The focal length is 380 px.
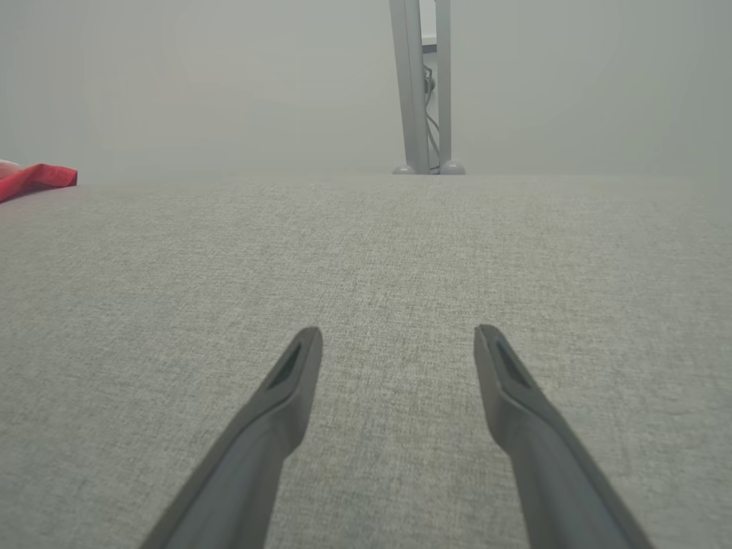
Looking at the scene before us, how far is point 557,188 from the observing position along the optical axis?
24.2 cm

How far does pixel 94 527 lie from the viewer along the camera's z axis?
0.360ft

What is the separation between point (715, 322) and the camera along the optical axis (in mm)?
133

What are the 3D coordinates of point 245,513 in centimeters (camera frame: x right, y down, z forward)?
(-1.9, 3.9, 6.2)

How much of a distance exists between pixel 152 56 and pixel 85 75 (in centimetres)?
14.3

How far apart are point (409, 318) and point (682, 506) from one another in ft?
0.333

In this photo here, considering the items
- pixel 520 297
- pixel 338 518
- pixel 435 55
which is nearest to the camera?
pixel 338 518

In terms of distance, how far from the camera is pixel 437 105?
53.2 cm

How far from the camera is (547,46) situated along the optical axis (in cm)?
44.6

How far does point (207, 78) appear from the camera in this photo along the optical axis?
0.580 meters

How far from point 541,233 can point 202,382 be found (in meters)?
0.174

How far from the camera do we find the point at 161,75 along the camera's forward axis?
0.595m

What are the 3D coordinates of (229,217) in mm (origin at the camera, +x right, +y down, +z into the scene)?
(-90, -37, 255)

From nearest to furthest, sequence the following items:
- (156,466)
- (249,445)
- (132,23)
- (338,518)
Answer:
1. (249,445)
2. (338,518)
3. (156,466)
4. (132,23)

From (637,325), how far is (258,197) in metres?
0.243

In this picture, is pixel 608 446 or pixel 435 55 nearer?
pixel 608 446

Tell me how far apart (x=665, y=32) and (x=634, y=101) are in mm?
80

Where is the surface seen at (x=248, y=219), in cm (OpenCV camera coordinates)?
(-7.6, -3.6, 24.9)

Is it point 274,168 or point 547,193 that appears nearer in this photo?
point 547,193

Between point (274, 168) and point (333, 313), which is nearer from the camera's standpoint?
point (333, 313)

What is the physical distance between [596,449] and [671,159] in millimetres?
555

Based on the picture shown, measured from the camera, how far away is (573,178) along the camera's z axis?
26.0 centimetres

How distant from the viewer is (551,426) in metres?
0.068
